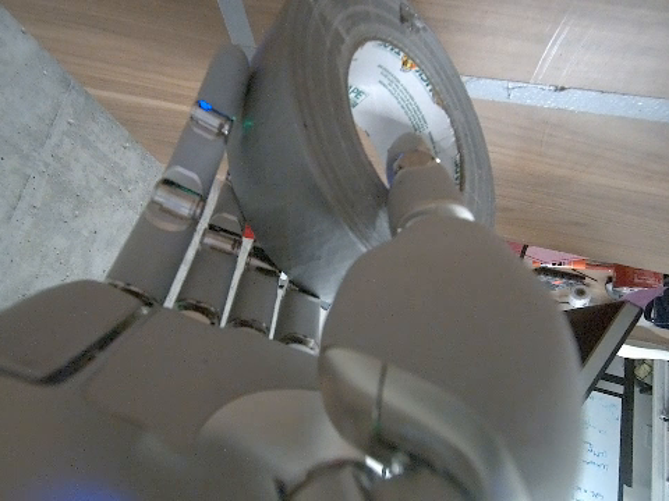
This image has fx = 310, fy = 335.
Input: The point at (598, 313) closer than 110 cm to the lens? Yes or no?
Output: yes
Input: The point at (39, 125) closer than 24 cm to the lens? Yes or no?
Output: no
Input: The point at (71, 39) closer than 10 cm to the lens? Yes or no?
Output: no
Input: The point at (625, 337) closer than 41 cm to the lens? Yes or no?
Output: no
